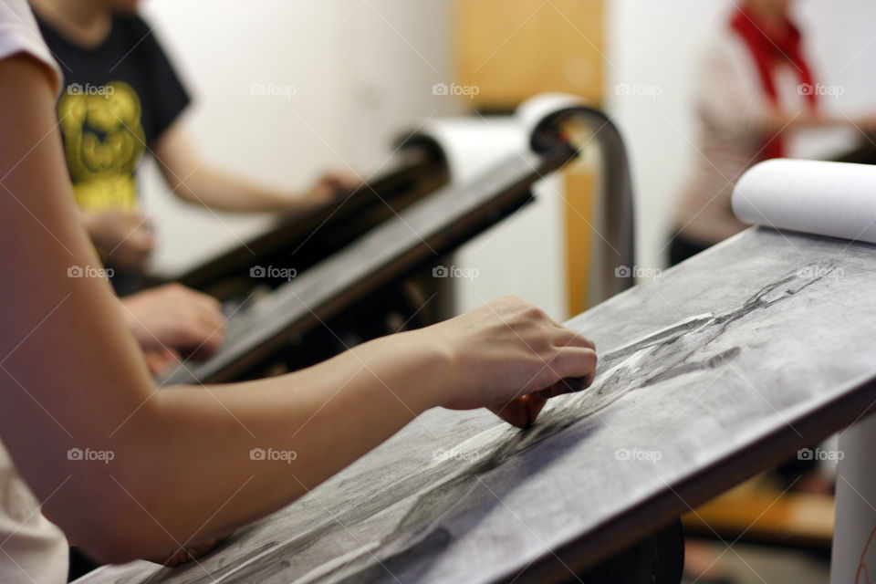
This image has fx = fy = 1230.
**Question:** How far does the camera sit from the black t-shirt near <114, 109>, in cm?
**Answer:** 270

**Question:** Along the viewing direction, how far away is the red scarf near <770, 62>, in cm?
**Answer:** 307

